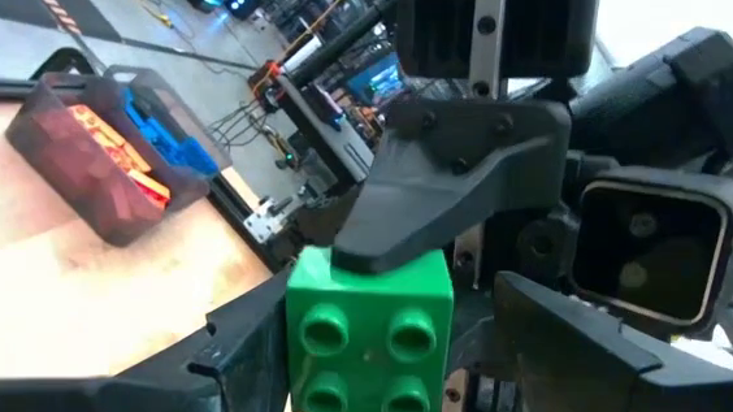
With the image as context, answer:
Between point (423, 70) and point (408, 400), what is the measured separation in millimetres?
115

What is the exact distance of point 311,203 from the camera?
2.381 ft

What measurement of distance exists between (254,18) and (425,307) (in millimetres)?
5506

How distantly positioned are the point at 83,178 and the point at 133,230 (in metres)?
0.08

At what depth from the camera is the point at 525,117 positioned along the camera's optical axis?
124 mm

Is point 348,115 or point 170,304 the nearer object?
point 170,304

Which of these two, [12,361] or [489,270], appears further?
[12,361]

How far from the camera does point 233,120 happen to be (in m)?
3.42

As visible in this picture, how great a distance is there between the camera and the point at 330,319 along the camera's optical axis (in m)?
0.08

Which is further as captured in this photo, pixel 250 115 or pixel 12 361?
pixel 250 115

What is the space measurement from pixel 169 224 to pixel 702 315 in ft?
2.00

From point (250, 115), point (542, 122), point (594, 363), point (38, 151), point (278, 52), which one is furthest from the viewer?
point (278, 52)

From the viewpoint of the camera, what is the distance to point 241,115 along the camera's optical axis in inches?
142.90

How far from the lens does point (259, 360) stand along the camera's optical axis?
73 millimetres

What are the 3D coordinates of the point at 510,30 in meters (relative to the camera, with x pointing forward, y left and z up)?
(0.143, -0.048, 0.059)

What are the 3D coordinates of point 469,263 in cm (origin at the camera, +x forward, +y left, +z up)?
(15.4, -3.8, -2.1)

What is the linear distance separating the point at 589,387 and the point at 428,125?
0.293 feet

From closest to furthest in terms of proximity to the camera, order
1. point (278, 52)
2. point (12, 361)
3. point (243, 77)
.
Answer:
point (12, 361) → point (243, 77) → point (278, 52)

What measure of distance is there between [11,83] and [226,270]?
35.1 cm

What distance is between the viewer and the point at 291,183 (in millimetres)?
3556

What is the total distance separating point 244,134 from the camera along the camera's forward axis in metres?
3.42

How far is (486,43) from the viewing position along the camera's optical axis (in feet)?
0.46

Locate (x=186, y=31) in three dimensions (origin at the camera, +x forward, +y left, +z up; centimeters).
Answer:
(388.7, 165.9, 160.4)
